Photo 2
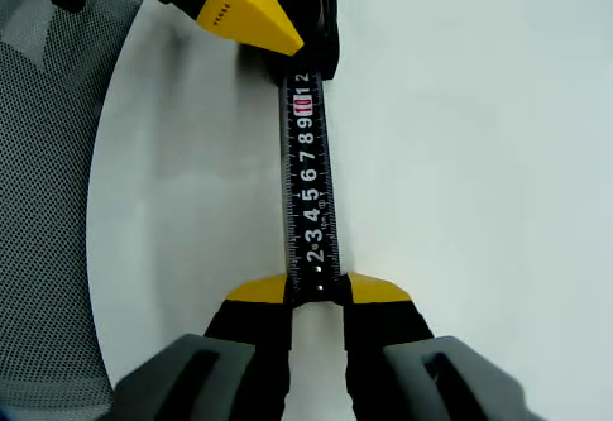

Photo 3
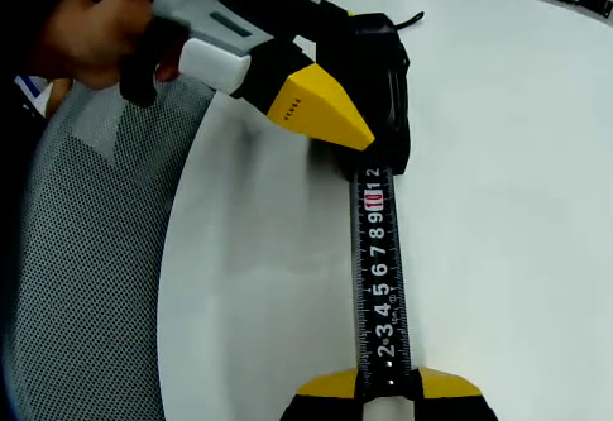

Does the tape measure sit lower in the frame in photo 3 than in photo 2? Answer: yes
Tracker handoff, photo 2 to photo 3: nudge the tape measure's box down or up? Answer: down
